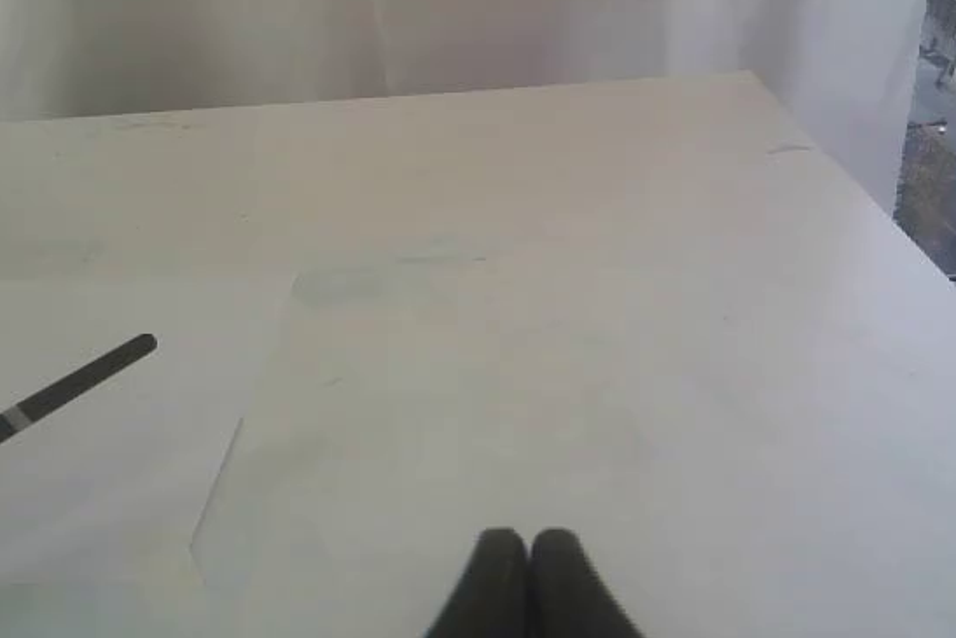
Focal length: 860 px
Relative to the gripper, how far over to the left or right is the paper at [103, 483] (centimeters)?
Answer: 16.6cm to the left.
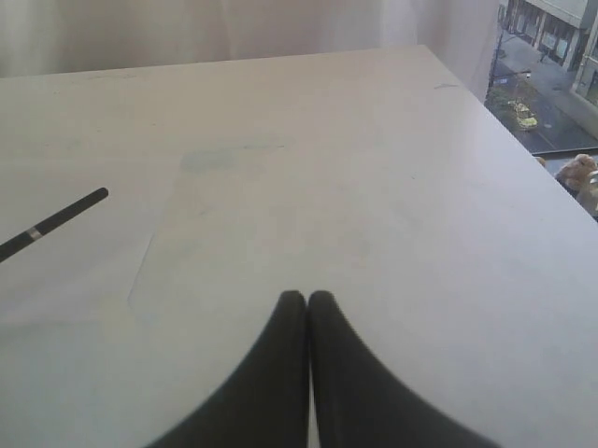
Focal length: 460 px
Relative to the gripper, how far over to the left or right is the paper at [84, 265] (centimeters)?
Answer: 16.4cm to the left.
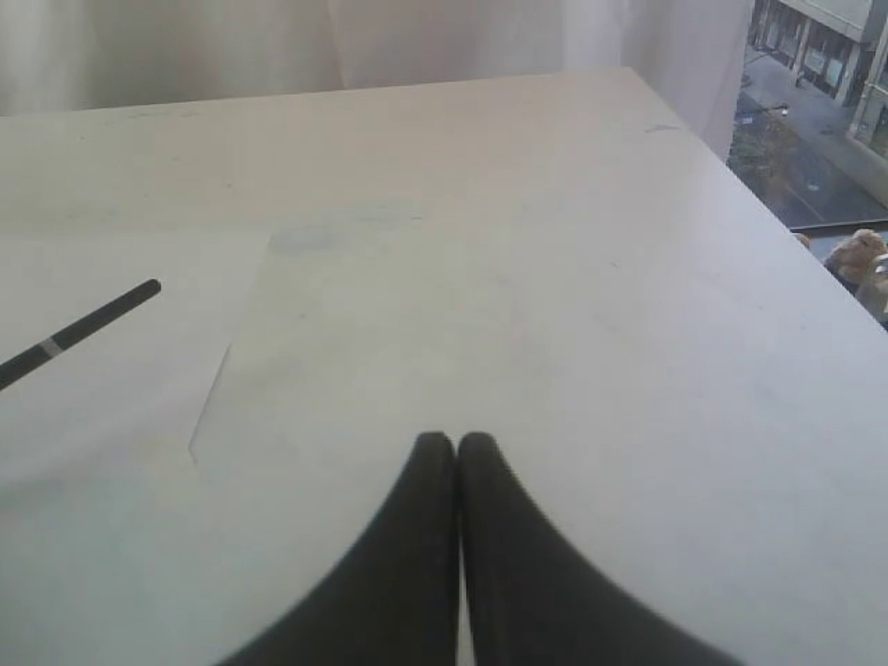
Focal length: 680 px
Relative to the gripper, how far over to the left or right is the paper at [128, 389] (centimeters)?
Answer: 16.4cm to the left.
